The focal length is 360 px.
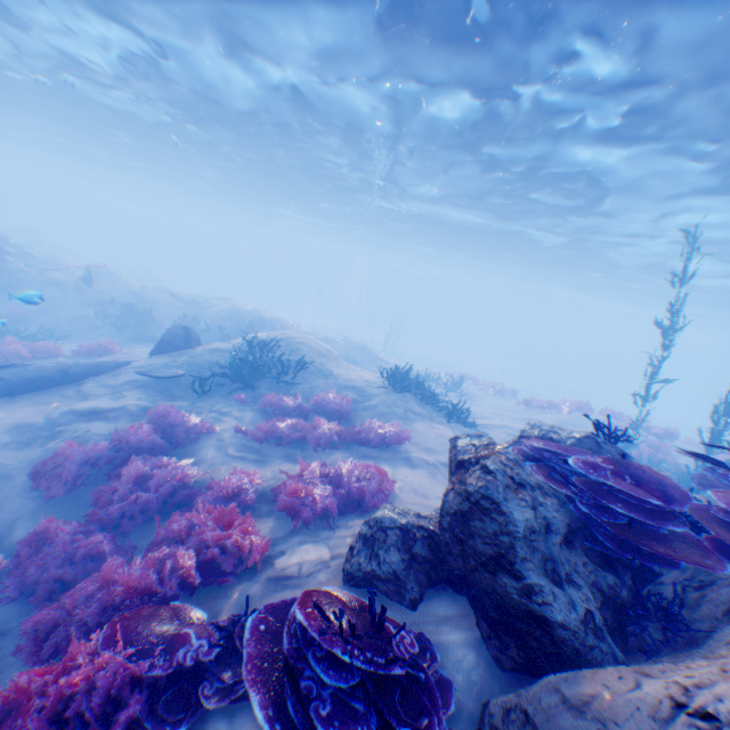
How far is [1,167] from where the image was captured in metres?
64.0

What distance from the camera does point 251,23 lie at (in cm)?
1140

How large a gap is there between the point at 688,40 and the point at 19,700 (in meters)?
15.8

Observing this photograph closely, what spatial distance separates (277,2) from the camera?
10281mm

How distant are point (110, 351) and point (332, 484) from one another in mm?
12290

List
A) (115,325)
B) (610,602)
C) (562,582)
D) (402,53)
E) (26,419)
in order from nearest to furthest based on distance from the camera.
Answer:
(562,582) < (610,602) < (26,419) < (402,53) < (115,325)

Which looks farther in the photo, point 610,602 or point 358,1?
point 358,1

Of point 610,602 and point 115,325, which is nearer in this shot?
point 610,602

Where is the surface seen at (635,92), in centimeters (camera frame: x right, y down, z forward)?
(771, -774, 1038)

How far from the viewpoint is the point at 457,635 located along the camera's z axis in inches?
146

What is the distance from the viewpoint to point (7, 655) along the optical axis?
4617mm

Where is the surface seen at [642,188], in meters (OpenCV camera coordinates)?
(12.04, -7.64, 15.83)

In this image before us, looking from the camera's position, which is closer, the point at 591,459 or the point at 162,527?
the point at 591,459

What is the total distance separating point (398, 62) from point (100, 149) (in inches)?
1359

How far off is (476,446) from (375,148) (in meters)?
18.2

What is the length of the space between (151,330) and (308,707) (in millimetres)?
21908

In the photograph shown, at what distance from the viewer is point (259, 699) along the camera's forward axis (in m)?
2.85

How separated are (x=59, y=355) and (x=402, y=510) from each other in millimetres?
14826

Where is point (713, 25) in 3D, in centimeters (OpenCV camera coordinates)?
(753, -734, 789)

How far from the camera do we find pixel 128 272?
135 feet

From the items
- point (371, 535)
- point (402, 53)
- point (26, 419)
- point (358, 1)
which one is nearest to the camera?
point (371, 535)

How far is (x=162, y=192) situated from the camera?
48500mm

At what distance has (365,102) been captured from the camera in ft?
47.0
